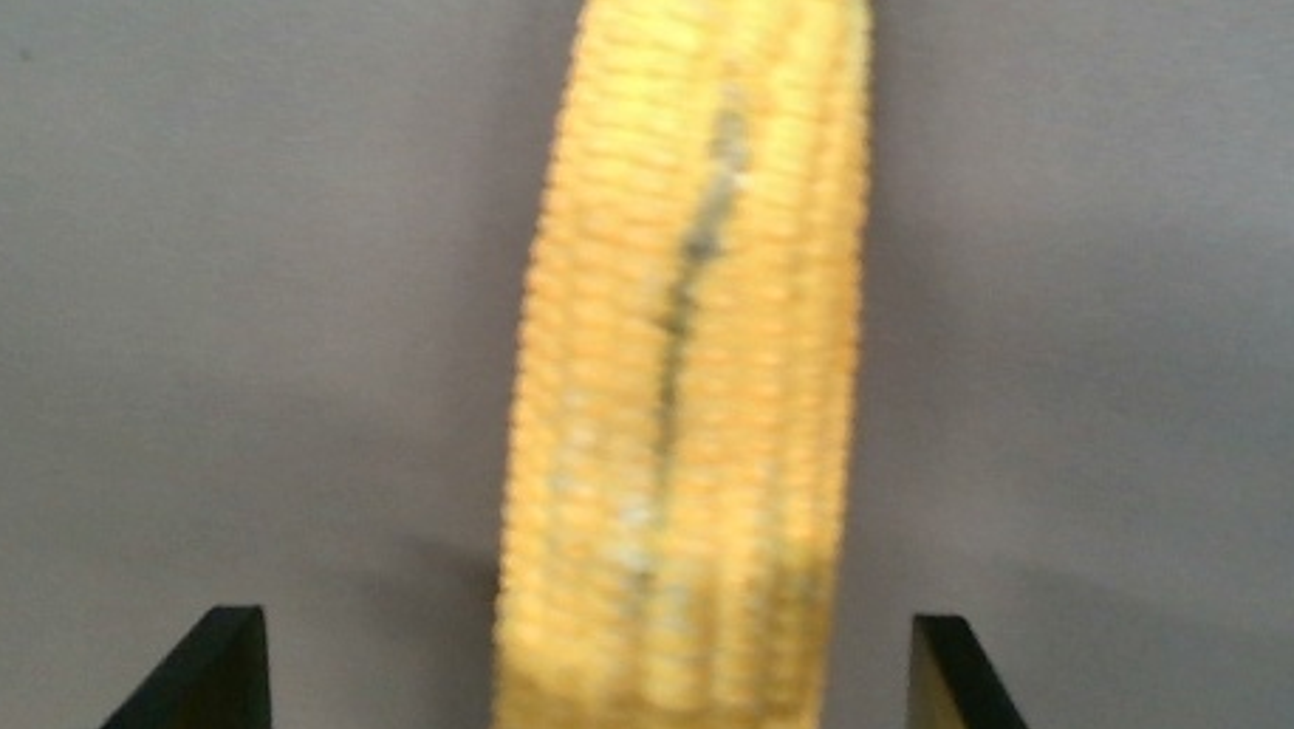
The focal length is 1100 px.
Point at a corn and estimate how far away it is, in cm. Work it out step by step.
Location: (693, 281)
Edge pixels: (519, 399), (849, 426)
Span in pixels = √((849 - 519)² + (426 - 399)²) = 331 px
True span ≈ 4.4 cm
Depth = focal length × true span / span in pixels = 1100 × 4.4 / 331 = 14.6 cm
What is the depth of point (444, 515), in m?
0.193
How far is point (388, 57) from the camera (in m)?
0.180
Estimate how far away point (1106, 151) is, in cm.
17.6
